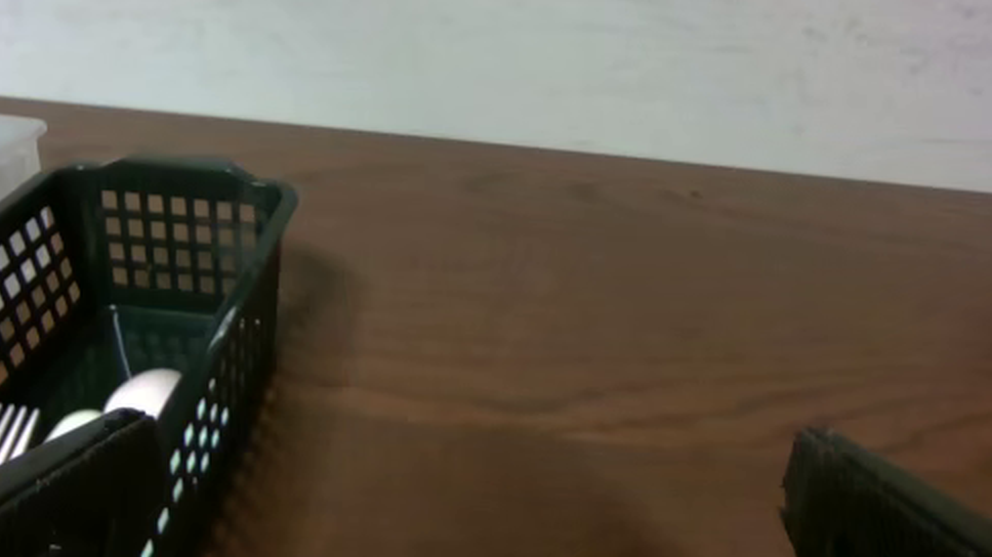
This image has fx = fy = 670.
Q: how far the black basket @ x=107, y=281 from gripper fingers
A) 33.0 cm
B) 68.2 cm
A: A) 33.0 cm
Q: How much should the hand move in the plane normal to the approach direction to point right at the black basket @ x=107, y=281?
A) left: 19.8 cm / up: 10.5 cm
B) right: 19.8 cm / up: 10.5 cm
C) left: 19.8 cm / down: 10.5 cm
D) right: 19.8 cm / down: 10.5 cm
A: C) left: 19.8 cm / down: 10.5 cm
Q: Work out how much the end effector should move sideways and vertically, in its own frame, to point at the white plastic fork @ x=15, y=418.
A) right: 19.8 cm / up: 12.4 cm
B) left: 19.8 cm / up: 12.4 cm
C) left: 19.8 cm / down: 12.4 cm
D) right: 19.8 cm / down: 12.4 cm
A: C) left: 19.8 cm / down: 12.4 cm
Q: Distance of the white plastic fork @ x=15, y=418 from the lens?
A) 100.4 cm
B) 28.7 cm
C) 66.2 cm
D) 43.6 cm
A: B) 28.7 cm
